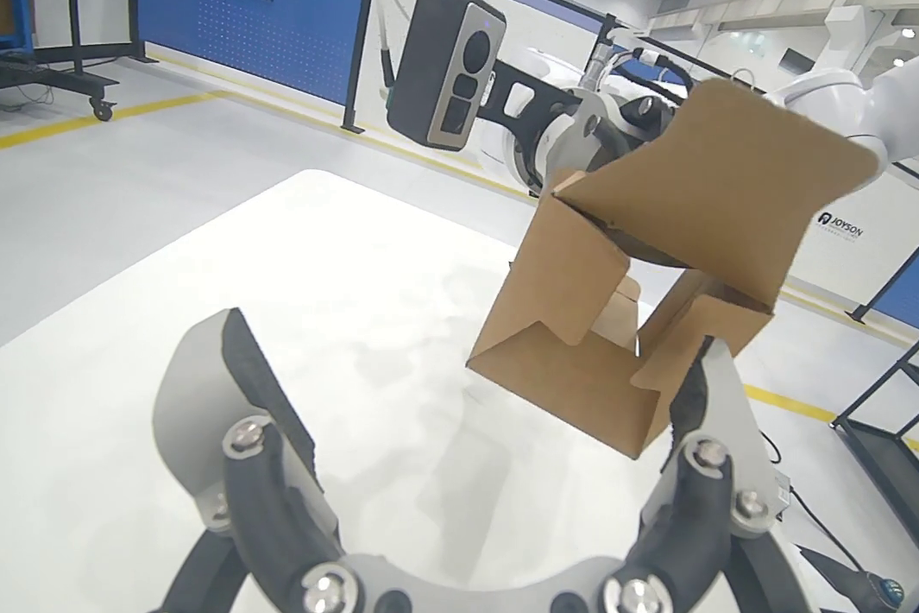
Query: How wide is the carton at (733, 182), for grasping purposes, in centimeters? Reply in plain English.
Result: The span of the carton at (733, 182) from edge to edge is 7.7 cm.
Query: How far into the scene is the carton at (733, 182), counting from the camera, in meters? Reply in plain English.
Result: The depth of the carton at (733, 182) is 0.092 m.
